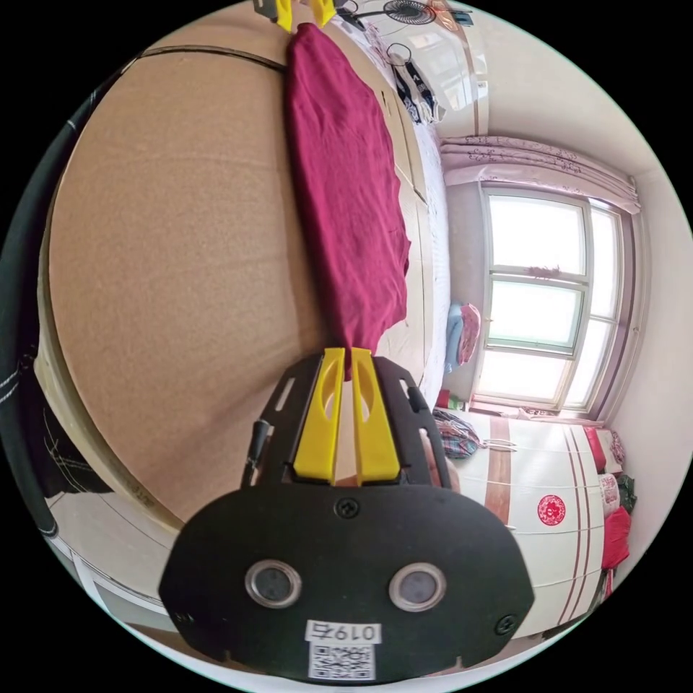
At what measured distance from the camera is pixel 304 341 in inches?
10.02

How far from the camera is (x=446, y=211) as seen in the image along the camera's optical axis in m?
2.379

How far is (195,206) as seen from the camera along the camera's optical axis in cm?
11.8

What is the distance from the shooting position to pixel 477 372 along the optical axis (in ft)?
11.194

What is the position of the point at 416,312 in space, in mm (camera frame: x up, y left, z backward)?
(164, -293, -835)

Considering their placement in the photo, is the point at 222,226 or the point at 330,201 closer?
the point at 222,226

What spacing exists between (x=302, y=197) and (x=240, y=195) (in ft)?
0.297

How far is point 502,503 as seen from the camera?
158.5cm

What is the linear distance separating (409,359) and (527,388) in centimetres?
419.8

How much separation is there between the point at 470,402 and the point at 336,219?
4340mm

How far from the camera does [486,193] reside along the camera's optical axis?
2.310m

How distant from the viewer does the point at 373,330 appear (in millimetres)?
336

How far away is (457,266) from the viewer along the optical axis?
2916 mm

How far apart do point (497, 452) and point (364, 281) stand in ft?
11.083

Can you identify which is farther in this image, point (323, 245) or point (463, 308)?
point (463, 308)

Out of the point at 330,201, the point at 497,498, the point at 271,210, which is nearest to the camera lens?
the point at 271,210

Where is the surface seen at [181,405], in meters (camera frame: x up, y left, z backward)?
(-0.045, 0.137, -0.129)

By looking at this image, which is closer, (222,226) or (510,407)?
(222,226)

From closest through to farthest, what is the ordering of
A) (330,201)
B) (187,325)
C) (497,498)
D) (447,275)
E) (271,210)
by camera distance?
(187,325) < (271,210) < (330,201) < (497,498) < (447,275)

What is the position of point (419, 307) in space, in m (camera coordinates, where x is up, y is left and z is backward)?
(0.202, -0.335, -0.903)

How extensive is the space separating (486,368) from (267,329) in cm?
432.1

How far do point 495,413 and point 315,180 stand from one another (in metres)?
4.377

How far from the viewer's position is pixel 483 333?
3.146 meters
